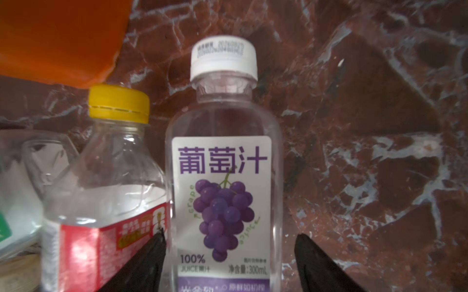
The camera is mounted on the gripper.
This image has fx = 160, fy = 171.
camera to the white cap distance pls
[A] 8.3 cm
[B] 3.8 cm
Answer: A
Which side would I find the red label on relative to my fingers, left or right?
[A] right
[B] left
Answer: B
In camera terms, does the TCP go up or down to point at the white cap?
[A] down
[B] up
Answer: B
